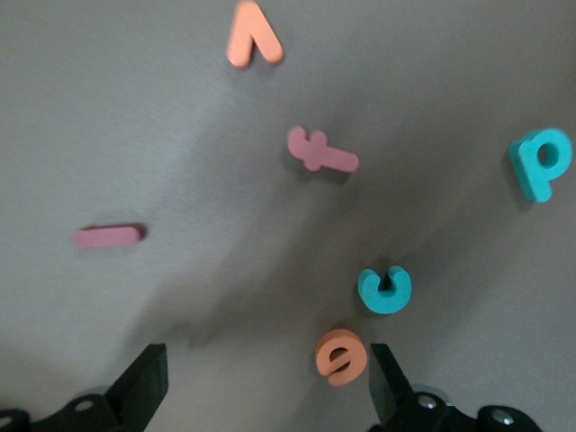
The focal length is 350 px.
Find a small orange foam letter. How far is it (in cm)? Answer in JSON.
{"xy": [340, 353], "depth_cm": 17.3}
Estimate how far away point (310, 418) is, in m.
0.18
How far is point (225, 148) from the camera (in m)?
0.16
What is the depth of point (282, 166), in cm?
16.0
